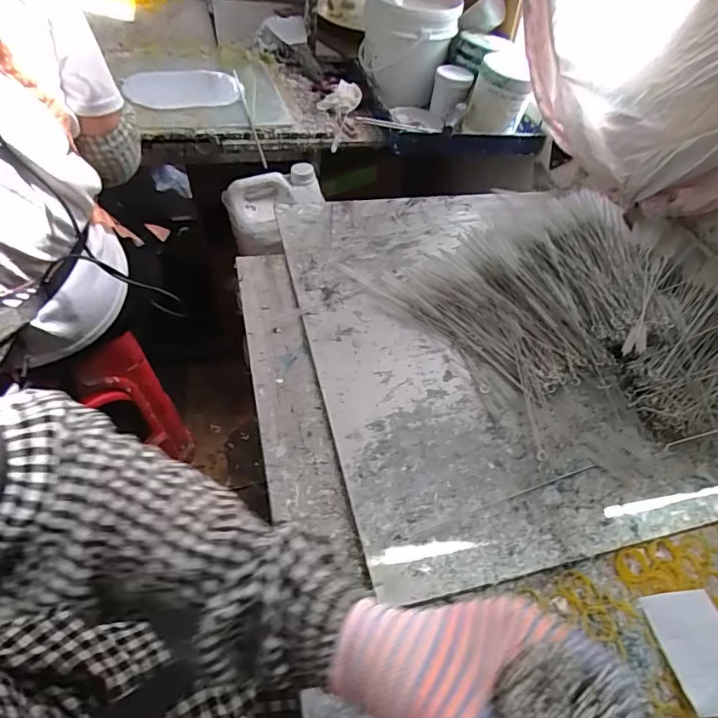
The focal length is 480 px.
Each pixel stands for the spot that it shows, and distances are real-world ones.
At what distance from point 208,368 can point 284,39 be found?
790 mm

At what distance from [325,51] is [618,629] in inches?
45.87

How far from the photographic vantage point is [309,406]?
545 mm

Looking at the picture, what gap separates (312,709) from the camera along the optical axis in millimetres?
368

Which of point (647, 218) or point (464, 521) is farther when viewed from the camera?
point (647, 218)

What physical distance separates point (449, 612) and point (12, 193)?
0.590 meters

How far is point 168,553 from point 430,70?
3.338ft

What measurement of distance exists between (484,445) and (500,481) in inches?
1.62

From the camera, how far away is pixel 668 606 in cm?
44.2

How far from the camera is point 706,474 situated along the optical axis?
0.524 metres

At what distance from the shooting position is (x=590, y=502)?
49.3 centimetres

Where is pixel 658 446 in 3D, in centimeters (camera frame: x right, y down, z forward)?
(33.1, 9.6, 53.6)

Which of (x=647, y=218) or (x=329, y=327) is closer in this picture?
(x=329, y=327)

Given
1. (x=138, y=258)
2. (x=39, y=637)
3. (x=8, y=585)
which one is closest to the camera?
(x=8, y=585)

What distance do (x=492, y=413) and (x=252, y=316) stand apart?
0.317 metres

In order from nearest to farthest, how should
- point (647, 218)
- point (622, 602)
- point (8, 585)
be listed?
point (8, 585)
point (622, 602)
point (647, 218)

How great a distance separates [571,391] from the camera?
0.562 m

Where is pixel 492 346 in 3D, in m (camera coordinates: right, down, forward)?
(0.161, -0.015, 0.587)

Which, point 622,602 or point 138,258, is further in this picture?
point 138,258

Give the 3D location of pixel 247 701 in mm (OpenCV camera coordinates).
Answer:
(-101, 310, 439)

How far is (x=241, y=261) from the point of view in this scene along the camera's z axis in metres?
0.670

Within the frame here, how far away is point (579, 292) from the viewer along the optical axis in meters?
0.613

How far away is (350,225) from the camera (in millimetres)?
732
